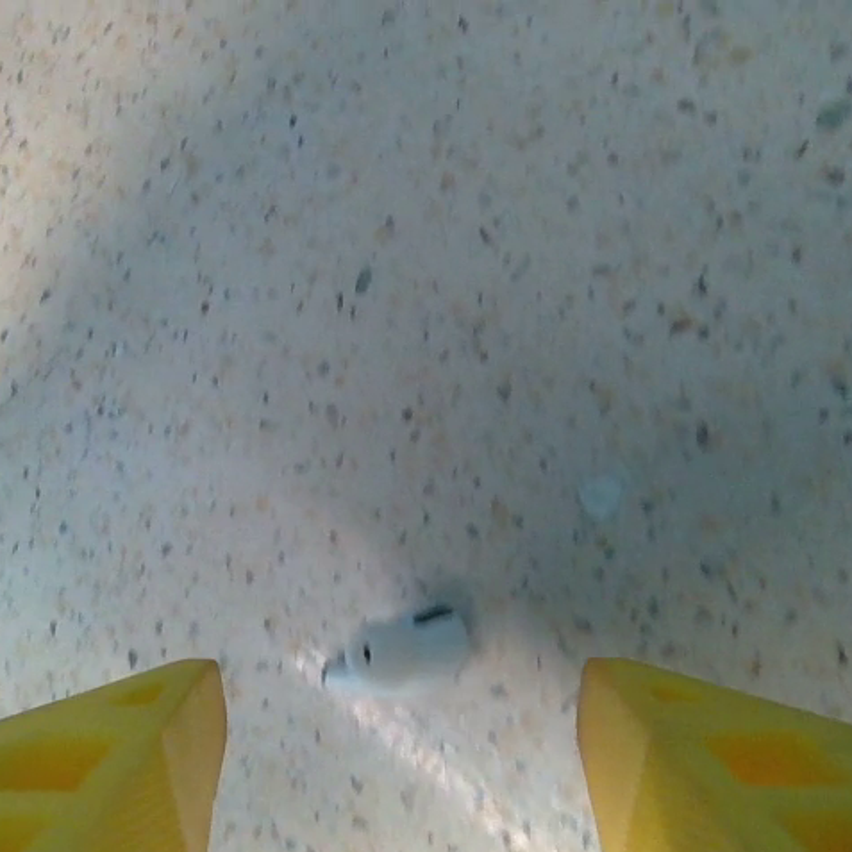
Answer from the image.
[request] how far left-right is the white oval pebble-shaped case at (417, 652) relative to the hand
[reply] Probably 0.3cm right.
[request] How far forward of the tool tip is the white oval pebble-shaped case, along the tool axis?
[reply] Roughly 2.8cm.
